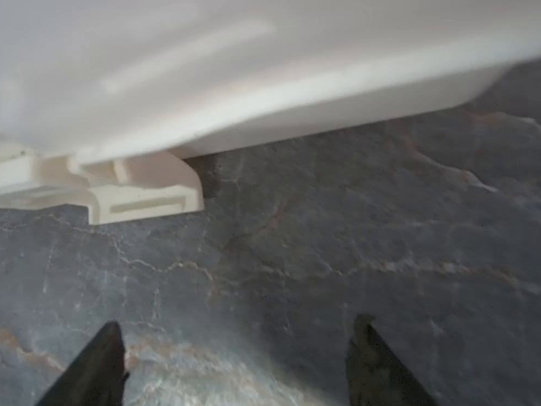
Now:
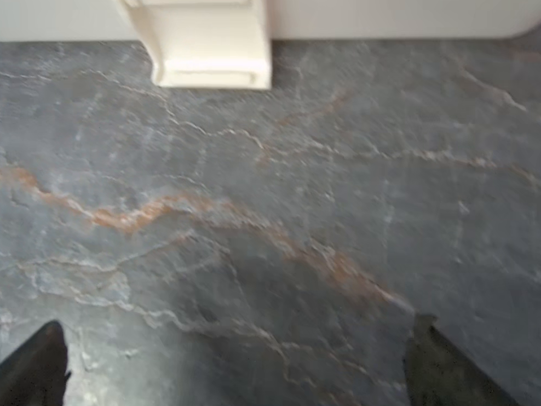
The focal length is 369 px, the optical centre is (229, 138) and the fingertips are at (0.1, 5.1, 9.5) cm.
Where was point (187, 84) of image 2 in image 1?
[124, 219]
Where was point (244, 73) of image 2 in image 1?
[174, 199]
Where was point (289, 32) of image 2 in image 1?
[208, 149]
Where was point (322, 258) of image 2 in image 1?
[290, 403]
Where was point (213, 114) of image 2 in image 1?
[160, 247]
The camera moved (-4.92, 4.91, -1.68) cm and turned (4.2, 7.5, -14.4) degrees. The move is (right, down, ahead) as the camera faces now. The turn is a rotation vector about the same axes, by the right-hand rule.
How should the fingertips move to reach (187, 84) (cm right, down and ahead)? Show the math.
Match in image 1: (124, 219)
Lens distortion: small
Corrected for the turn = (124, 219) rotated by (-4.2, -7.5, 14.4) degrees = (46, 215)
Shift in x = 46 - 187 = -141 px
Pixels from centre = 46 - 229 = -183 px
Depth = (focal length * move right - pixels from centre * move ahead) / shift = (369 * (-4.92) - (-183) * (-1.68)) / (-141) = (-1815.48 - 307.44) / (-141) = -2122.92 / (-141) = 15.1 cm
Right of the camera = (x - centre x) * depth / focal length = (187 - 229) * 15.1 / 369 = -1.7 cm
Down from the camera = (y - centre y) * depth / focal length = (84 - 138) * 15.1 / 369 = -2.2 cm
From the fingertips = (right, down, depth) - fingertips = (-1.7, -2.2, 15.1) - (0.1, 5.1, 9.5) = (-1.8, -7.3, 5.6) cm
Would closing now pinch that exact spot? no
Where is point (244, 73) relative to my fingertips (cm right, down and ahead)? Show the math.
Match in image 1: (174, 199)
Lens distortion: small
Corrected for the turn = (174, 199) rotated by (-4.2, -7.5, 14.4) degrees = (105, 207)
Shift in x = 105 - 244 = -139 px
Pixels from centre = 105 - 229 = -124 px
Depth = (focal length * move right - pixels from centre * move ahead) / shift = (369 * (-4.92) - (-124) * (-1.68)) / (-139) = (-1815.48 - 208.32) / (-139) = -2023.8 / (-139) = 14.6 cm
Right of the camera: about 0.6 cm
Down from the camera: about -2.4 cm
From the fingertips = (right, down, depth) - fingertips = (0.6, -2.4, 14.6) - (0.1, 5.1, 9.5) = (0.5, -7.5, 5.1) cm
Would closing now pinch that exact spot? no
